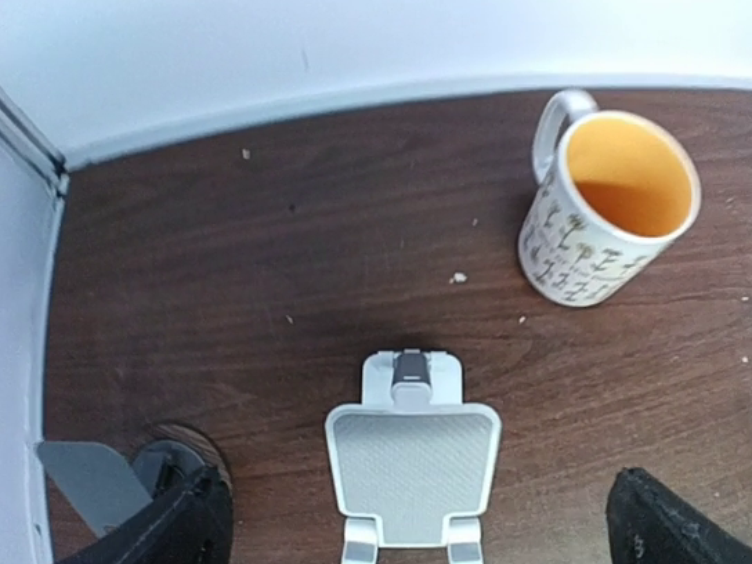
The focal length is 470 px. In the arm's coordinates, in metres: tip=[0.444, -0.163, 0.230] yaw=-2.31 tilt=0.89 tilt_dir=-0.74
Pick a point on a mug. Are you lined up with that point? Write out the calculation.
Mug: at (619, 191)
Spot straight below the gripper: (418, 489)
Offset right in the picture ≈ 0.137 m
Offset up in the picture ≈ 0.182 m
Picture right, in the arm's axes = (cos(yaw), sin(yaw)) = (cos(-2.31), sin(-2.31)) = (-0.674, -0.739)
Picture up, in the arm's axes = (-sin(yaw), cos(yaw)) = (0.739, -0.674)
Move = offset right · picture right + offset up · picture up = 0.137 · (-0.674, -0.739) + 0.182 · (0.739, -0.674) = (0.042, -0.224) m
New position = tip + move = (0.444, -0.163) + (0.042, -0.224) = (0.486, -0.387) m
Length of the move = √(0.042² + (-0.224)²) = 0.228 m
Lined up (within 0.02 m)? 0.228 ≥ 0.02, so no
